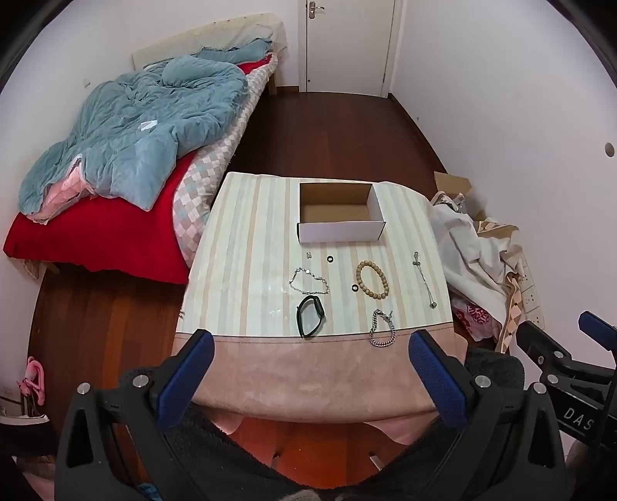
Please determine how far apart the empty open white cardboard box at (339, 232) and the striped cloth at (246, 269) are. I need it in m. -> 0.213
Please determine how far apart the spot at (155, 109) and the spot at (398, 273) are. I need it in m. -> 1.293
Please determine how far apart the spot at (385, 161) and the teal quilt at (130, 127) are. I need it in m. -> 1.500
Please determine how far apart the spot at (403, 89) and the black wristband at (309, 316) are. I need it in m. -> 2.304
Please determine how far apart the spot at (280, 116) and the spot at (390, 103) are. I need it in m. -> 1.221
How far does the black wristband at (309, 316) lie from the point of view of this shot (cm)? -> 44.2
